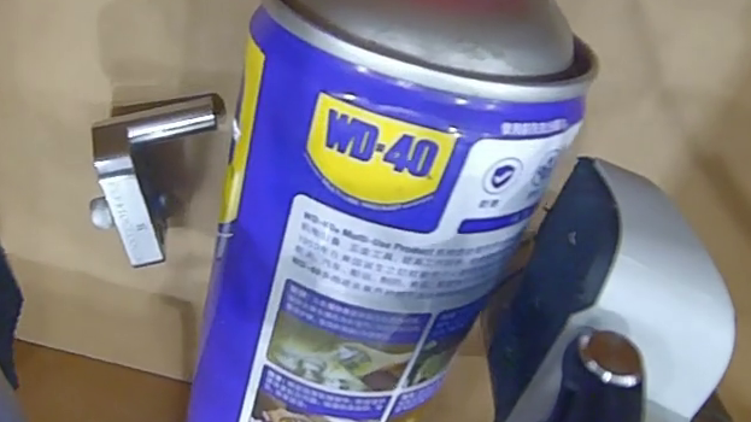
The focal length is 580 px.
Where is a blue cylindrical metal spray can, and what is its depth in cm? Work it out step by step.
Pixel: (380, 235)
Opposite edges: (242, 77), (526, 227)
Span in pixels = √((526 - 242)² + (227 - 77)²) = 321 px
True span ≈ 5.6 cm
Depth = focal length × true span / span in pixels = 580 × 5.6 / 321 = 10.1 cm
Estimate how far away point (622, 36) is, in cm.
13.4
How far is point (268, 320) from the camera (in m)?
0.11
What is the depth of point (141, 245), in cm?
15.9
